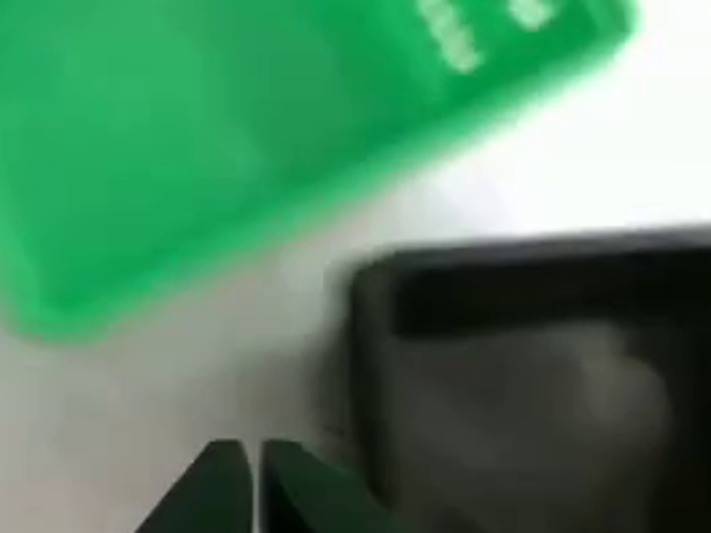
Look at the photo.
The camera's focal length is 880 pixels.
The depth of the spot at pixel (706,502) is 26.8 cm.
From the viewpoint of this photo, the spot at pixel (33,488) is 19.7 cm away.
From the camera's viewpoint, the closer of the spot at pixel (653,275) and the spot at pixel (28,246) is the spot at pixel (28,246).
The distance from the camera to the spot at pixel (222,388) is 22.2 cm.
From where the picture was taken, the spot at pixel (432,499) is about 23.6 cm away.
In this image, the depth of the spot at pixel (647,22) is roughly 30.3 cm.
